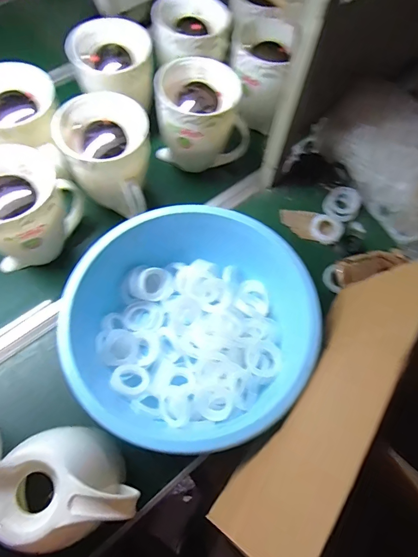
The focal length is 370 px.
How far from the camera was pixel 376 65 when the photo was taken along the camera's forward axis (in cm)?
90.5

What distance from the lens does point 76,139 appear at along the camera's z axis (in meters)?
0.647

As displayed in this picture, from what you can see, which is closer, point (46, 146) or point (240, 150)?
point (46, 146)

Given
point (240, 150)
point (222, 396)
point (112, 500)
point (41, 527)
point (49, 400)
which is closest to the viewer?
point (41, 527)

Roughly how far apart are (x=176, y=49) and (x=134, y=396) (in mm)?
689

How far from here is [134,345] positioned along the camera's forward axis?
2.053 feet

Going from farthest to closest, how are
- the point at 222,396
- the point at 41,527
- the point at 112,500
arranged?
the point at 222,396
the point at 112,500
the point at 41,527

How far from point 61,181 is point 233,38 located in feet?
1.548

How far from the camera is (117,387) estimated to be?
0.575m

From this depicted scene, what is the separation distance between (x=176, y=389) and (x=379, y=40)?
0.909 metres

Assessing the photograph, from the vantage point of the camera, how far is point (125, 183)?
2.115 feet

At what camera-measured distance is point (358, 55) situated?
87.7 cm

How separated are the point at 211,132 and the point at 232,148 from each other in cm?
11.2

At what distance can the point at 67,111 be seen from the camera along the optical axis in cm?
62.7

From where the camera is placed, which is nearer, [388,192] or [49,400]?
[49,400]

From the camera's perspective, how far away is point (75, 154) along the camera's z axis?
642 millimetres

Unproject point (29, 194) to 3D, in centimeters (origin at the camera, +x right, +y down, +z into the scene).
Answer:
(-29.5, -13.8, 60.6)

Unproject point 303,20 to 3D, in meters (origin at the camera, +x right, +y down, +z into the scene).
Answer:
(0.132, -0.360, 0.514)

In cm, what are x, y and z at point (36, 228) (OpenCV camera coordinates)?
(-27.3, -7.8, 58.2)

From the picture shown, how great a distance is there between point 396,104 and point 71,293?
72.2cm

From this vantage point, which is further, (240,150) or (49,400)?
(240,150)

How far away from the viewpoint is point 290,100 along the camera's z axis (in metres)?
0.612

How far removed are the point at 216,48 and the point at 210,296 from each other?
22.56 inches
